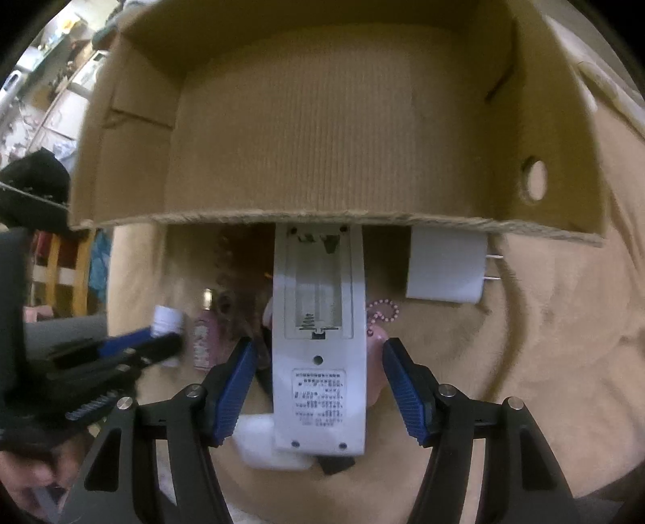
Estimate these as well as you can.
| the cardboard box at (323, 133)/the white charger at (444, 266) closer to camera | white charger |
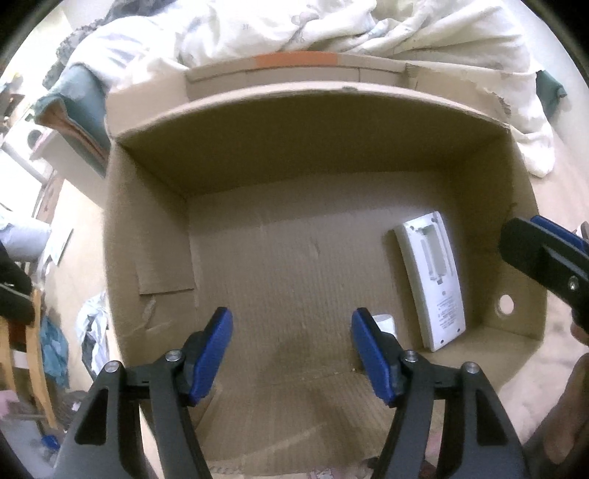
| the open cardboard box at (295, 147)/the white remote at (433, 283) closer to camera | open cardboard box |
